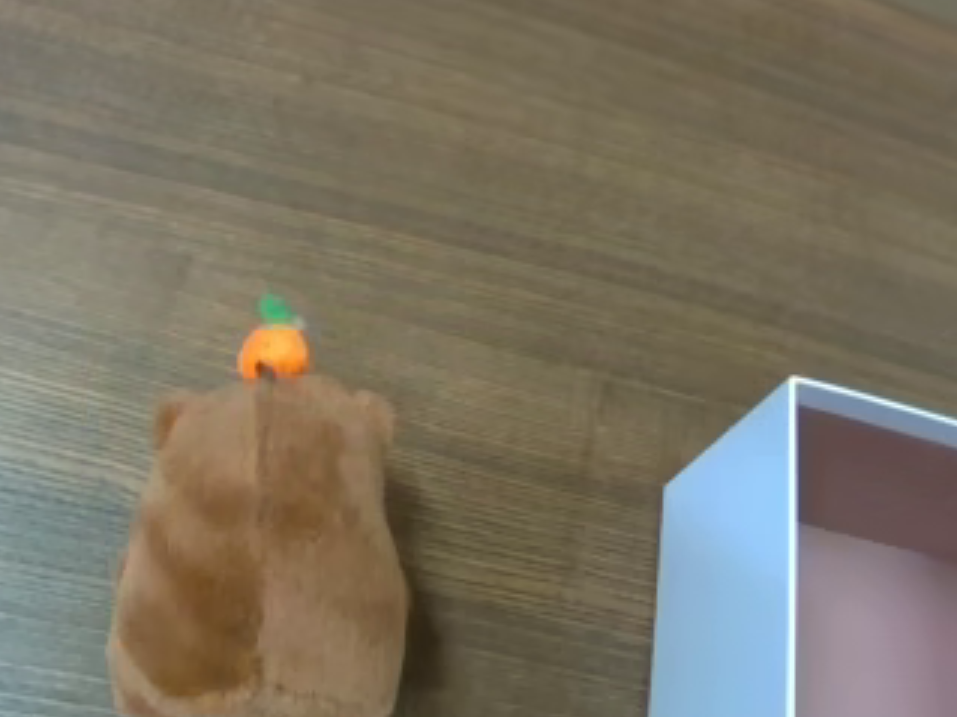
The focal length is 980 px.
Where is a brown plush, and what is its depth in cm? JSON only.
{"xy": [256, 649], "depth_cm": 23.8}
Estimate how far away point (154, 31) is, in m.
0.40
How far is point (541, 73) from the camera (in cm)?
44.2
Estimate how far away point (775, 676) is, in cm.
26.1
